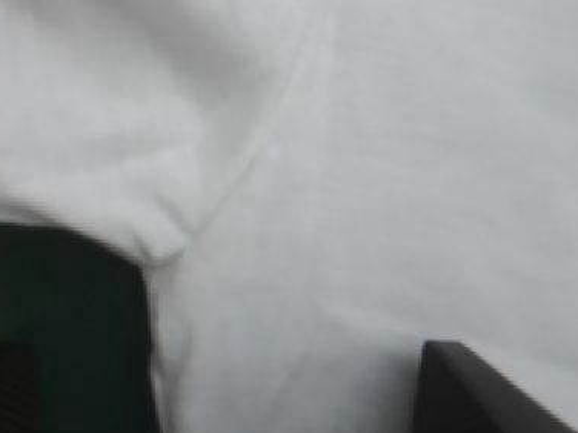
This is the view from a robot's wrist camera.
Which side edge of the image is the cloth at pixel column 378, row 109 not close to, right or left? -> left
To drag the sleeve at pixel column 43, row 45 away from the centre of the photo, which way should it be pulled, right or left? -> left
